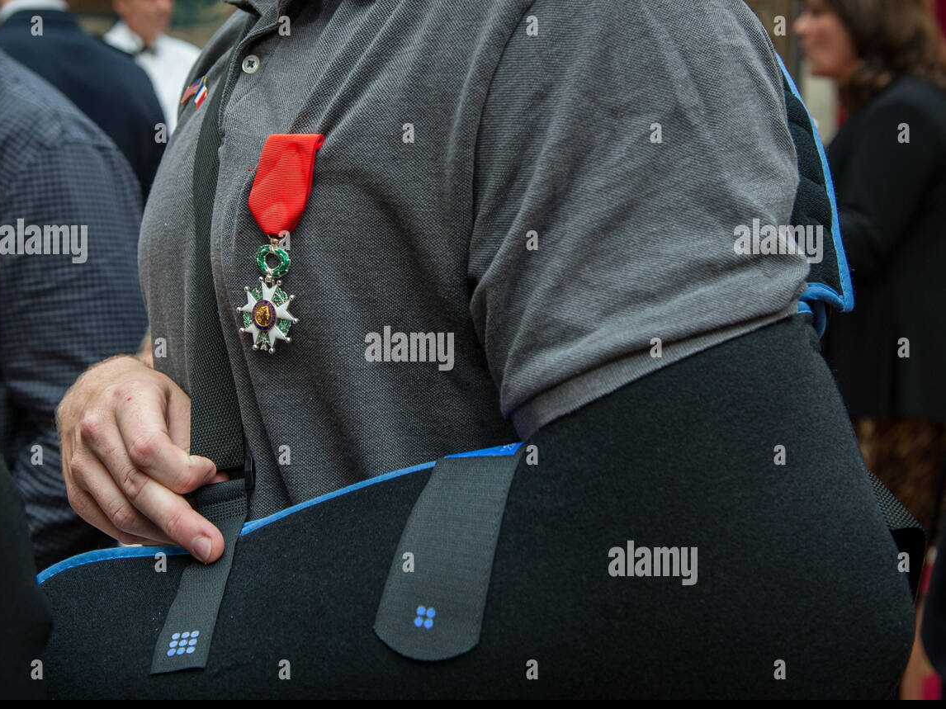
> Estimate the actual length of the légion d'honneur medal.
4.6 inches or so.
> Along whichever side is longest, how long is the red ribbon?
Somewhere around 2.2 inches.
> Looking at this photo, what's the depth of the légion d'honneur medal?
36.9 inches, roughly.
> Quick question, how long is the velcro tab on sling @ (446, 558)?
I'd guess 4.3 inches.
